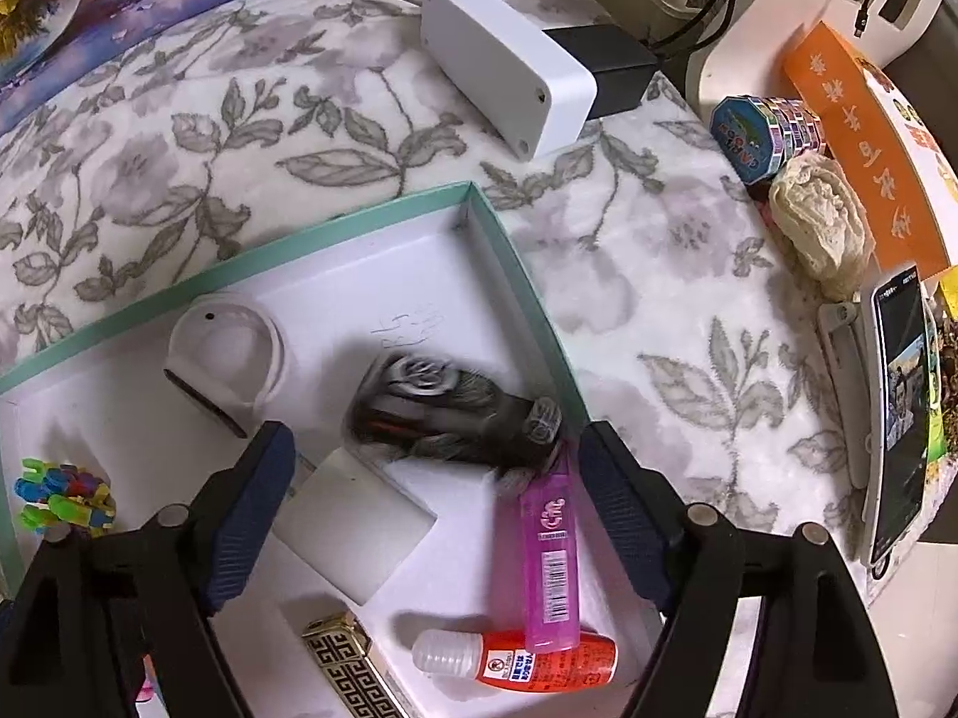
Is a left pan the correct fix for the tray at 225,271 being off-centre? Answer: Yes
With the least rotation, the arm should get the tray at 225,271 off the edge of the image. Should the camera yaw right or left? Answer: Right
